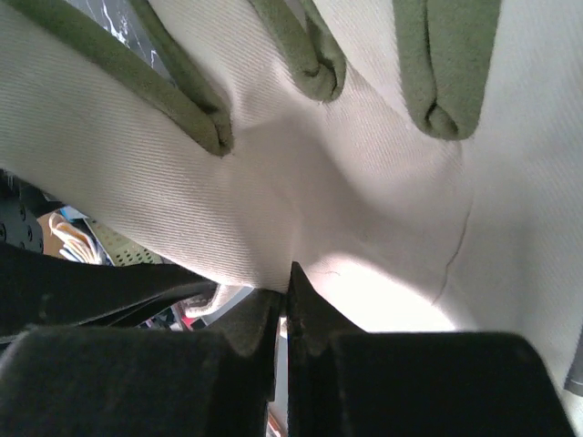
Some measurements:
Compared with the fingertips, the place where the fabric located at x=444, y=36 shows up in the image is higher.
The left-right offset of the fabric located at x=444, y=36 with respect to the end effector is 0.03 m to the right.
